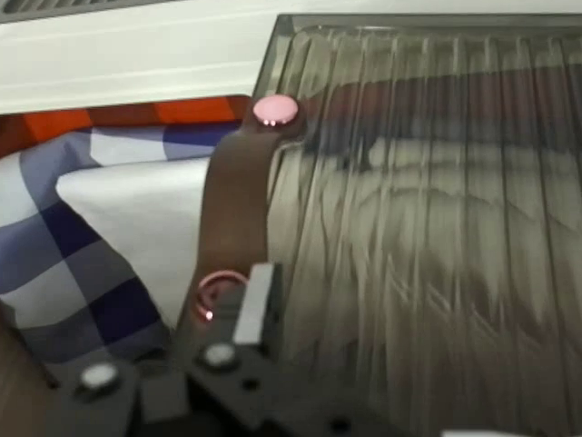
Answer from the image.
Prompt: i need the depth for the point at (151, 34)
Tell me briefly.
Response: The range from the camera to the point at (151, 34) is 34 centimetres.

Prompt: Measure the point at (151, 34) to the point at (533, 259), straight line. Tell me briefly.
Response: The distance from the point at (151, 34) to the point at (533, 259) is 22 centimetres.

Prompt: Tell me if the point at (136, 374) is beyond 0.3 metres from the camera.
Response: Nope.

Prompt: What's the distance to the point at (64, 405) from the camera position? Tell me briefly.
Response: In camera coordinates, the point at (64, 405) has a depth of 10 centimetres.

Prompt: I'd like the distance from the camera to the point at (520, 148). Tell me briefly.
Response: Measured from the camera, the point at (520, 148) is 23 centimetres away.

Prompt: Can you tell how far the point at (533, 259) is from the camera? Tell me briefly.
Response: The distance between the lens and the point at (533, 259) is 20 centimetres.

